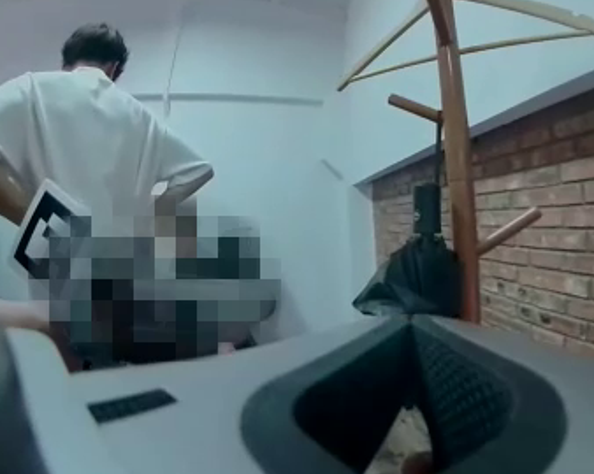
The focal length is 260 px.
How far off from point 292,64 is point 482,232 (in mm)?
2041

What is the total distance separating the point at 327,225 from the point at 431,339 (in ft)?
6.609

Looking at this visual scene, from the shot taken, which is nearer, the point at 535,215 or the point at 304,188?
the point at 535,215

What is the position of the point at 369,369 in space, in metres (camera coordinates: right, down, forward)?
(0.021, 0.045, 0.086)

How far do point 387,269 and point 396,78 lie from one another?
113.5 centimetres

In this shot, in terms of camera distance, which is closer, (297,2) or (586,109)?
(586,109)

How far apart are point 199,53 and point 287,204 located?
4.801 ft

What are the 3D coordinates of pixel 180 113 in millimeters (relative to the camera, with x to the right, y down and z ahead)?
(-968, -904, 2036)

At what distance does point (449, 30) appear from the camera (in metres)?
0.230

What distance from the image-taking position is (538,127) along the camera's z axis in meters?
0.452

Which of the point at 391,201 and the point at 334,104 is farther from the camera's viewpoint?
the point at 334,104

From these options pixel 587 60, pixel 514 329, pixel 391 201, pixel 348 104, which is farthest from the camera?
pixel 348 104

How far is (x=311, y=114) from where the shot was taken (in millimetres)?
2049

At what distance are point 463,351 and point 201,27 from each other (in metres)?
2.785

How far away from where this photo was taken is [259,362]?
0.082 metres

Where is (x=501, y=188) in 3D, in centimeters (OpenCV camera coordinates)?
(61.8, -13.4, 63.8)

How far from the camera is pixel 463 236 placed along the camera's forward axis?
0.269 metres

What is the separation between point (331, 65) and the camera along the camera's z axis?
2013 millimetres

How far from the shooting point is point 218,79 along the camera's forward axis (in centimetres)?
201.5

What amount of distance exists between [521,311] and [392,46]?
51.63 inches

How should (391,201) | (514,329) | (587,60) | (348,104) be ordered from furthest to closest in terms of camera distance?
1. (348,104)
2. (391,201)
3. (514,329)
4. (587,60)

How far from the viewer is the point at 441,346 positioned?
82 millimetres

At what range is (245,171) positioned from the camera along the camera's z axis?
6.792ft
